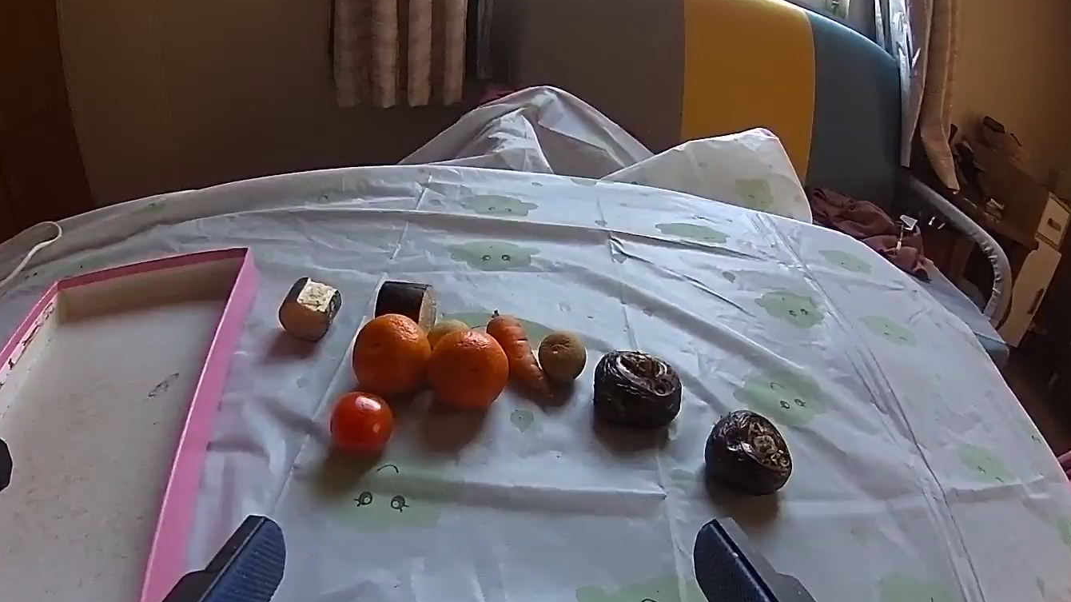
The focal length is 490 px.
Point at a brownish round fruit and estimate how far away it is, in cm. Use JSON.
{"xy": [561, 356], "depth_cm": 25.2}
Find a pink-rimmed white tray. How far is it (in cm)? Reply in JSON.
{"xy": [103, 392], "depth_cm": 23.4}
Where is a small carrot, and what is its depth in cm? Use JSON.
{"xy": [507, 324], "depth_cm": 26.9}
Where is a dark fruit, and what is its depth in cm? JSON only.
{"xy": [747, 453], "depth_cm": 19.8}
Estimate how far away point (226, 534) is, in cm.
17.8
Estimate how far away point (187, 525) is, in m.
0.17
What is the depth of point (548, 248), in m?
0.37
